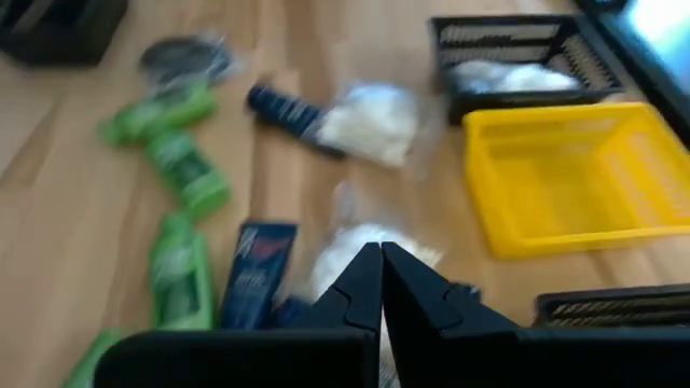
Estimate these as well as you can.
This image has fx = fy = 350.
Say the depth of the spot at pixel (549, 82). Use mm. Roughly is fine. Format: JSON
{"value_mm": 306}
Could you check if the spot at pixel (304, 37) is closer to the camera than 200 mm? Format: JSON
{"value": false}
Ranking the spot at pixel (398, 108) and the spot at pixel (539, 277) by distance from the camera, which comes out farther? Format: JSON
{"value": "spot at pixel (398, 108)"}
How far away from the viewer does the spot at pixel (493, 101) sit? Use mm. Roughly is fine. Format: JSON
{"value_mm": 292}
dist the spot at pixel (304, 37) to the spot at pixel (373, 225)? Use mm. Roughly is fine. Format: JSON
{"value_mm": 257}
